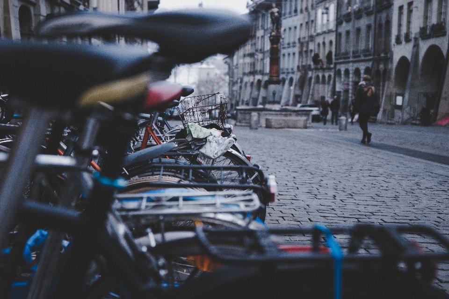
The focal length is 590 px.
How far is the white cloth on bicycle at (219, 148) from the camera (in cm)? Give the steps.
Edge pixels: (198, 151), (235, 140)
Actual size ≈ 30.5 cm
Size in the image = √((235 − 198)² + (151 − 140)²) = 39 px
Depth = focal length × actual size / size in the image = 590 × 30.5 / 39 = 461.4 cm
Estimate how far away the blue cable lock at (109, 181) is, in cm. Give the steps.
Edge pixels: (93, 177), (127, 184)
Actual size ≈ 9.1 cm
Size in the image = √((127 − 93)² + (184 − 177)²) = 35 px
Depth = focal length × actual size / size in the image = 590 × 9.1 / 35 = 153.4 cm
